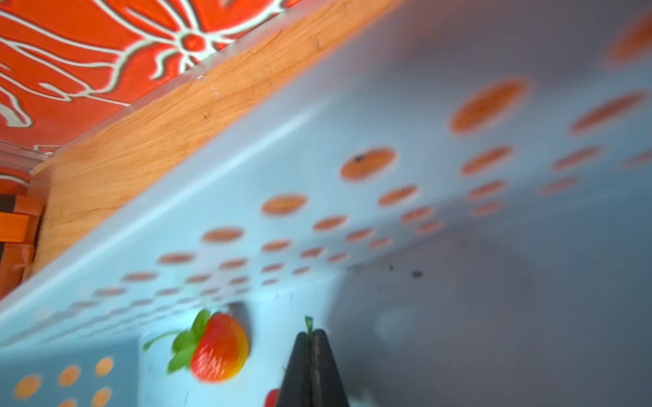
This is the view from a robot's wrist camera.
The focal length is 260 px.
Prompt: Camera-to-point (44, 240) range, in cm?
Response: around 34.0cm

Prompt: Camera-to-point (527, 250) range, in cm?
Response: around 8.0cm

Prompt: Camera-to-point (71, 202) range, in cm?
Response: around 31.6cm

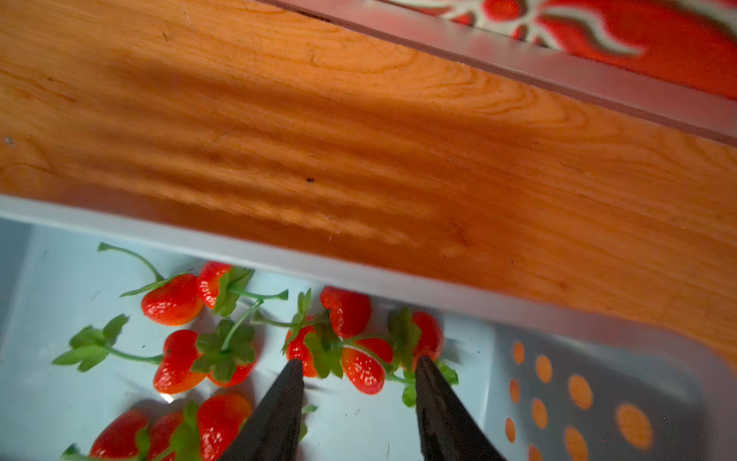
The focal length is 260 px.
Prompt: Camera-to-point (315, 124) range, in cm?
Response: around 15.4cm

Prompt: Camera-to-point (133, 307) range, in cm?
Response: around 14.6cm

Prompt: Camera-to-point (405, 337) range, in cm?
Response: around 12.9cm

